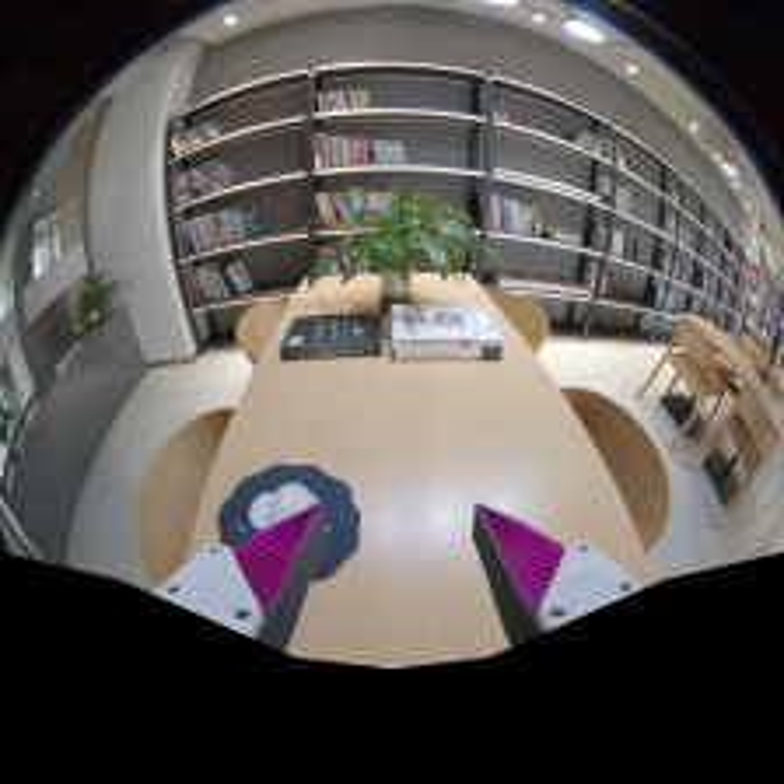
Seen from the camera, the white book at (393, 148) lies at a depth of 154.2 cm.
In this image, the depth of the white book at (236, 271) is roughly 194.8 cm.
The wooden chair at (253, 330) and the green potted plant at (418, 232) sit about 66.1 cm from each other.
